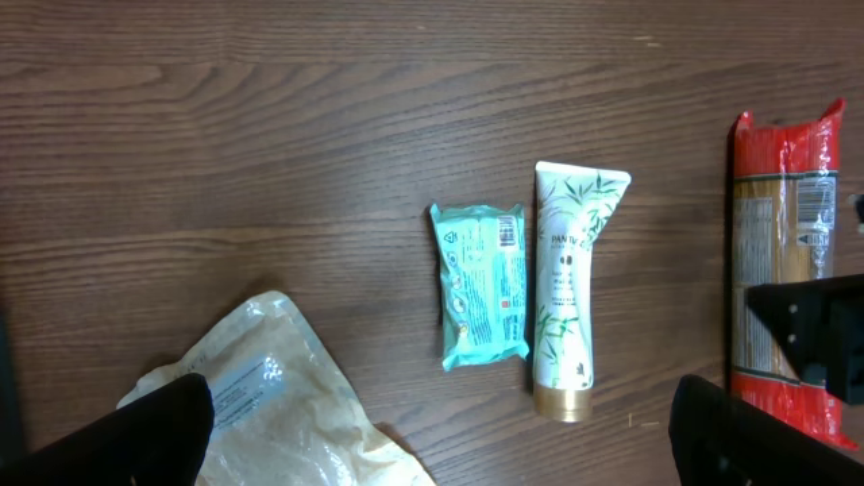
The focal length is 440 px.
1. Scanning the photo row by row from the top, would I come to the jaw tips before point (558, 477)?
Yes.
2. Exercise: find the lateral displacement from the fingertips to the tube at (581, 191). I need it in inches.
Should be 4.7 inches to the right.
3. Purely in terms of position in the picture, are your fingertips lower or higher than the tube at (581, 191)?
In the picture, the fingertips appear lower than the tube at (581, 191).
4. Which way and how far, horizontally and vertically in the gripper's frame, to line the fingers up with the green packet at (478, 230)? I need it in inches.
To center the green packet at (478, 230) on the tool axis, the gripper moves 1.4 inches to the right and 2.8 inches down.
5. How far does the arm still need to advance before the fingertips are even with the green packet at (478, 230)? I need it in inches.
Around 9.7 inches to go.
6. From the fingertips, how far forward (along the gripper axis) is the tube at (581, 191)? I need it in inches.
Still 10.7 inches.
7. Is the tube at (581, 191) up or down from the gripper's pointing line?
In the gripper's own frame, the vertical direction toward the tube at (581, 191) is down.
